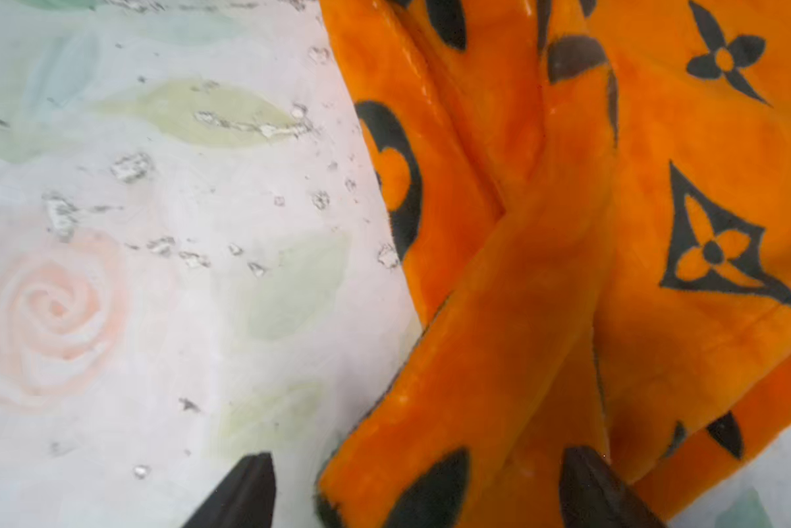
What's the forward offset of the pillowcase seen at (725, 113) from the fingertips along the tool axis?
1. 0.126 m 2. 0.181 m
1.
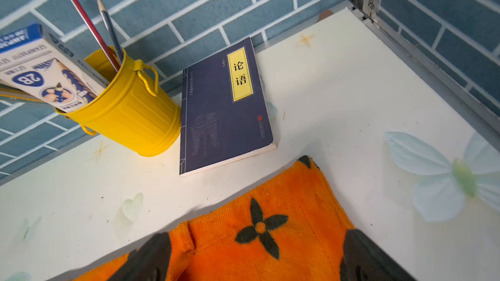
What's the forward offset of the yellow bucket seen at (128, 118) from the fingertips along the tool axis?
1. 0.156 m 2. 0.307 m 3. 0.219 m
1.
